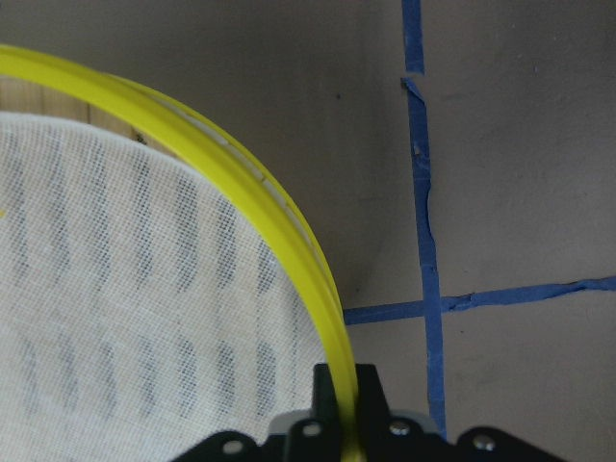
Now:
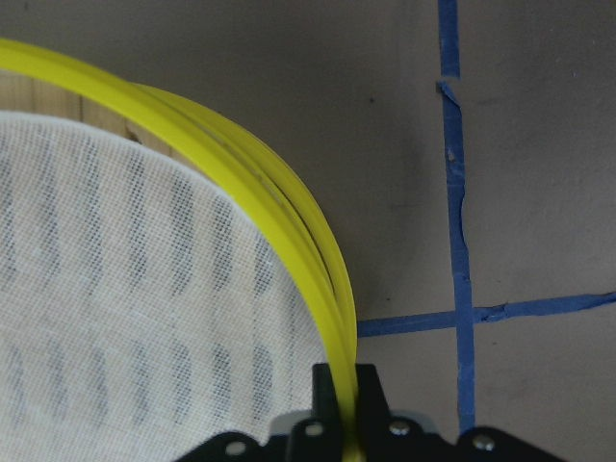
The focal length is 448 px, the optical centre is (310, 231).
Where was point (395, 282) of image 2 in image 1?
[364, 273]
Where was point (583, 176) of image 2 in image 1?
[546, 169]
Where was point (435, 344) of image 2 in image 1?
[405, 332]
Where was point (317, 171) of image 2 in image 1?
[286, 166]
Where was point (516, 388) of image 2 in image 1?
[484, 375]
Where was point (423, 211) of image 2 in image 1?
[391, 204]
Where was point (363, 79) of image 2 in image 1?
[330, 76]
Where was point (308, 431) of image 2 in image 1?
on the gripper
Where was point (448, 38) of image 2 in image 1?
[411, 35]
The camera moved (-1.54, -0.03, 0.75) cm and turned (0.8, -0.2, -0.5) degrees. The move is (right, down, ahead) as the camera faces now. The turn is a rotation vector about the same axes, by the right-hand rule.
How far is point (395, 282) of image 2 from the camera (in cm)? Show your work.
Match in image 1: (364, 273)
Lens distortion: small
Without the rotation = (364, 273) rotated by (-0.8, 0.2, 0.5) degrees = (365, 280)
Shift in x = 365 - 395 = -30 px
Pixels from centre = 365 - 310 = 55 px
Depth = (focal length · move right - pixels from centre · move ahead) / shift = (448 · (-1.54) - 55 · 0.75) / (-30) = (-689.92 - 41.25) / (-30) = -731.17 / (-30) = 24.4 cm
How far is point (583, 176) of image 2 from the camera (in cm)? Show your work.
Match in image 1: (546, 169)
Lens distortion: small
Without the rotation = (546, 169) rotated by (-0.8, 0.2, 0.5) degrees = (548, 177)
Shift in x = 548 - 583 = -35 px
Pixels from centre = 548 - 310 = 238 px
Depth = (focal length · move right - pixels from centre · move ahead) / shift = (448 · (-1.54) - 238 · 0.75) / (-35) = (-689.92 - 178.5) / (-35) = -868.42 / (-35) = 24.8 cm
